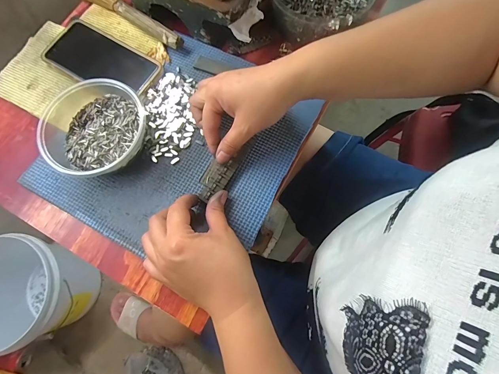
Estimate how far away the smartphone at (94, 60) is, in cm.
38.3
